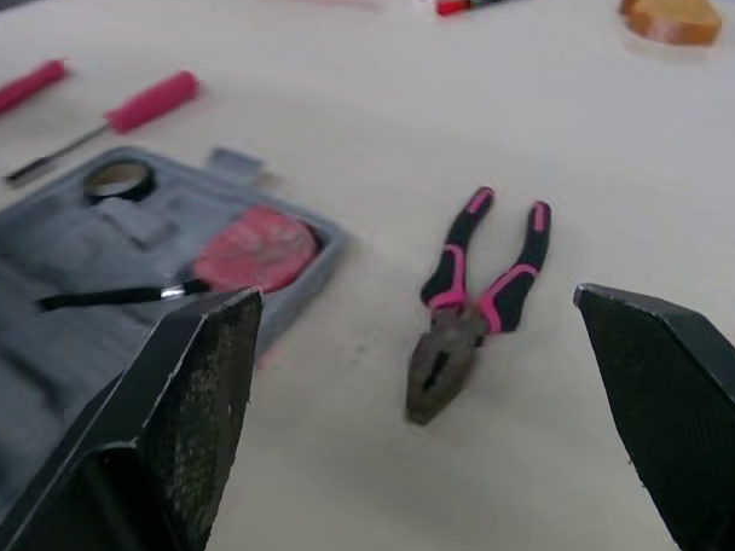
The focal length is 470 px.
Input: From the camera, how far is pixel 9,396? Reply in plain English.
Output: Its depth is about 8.4 inches.
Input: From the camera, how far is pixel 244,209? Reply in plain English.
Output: Its depth is about 11.6 inches.
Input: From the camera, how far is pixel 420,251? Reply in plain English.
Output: Its depth is about 10.8 inches.
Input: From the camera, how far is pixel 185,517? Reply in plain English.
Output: Its depth is about 2.5 inches.
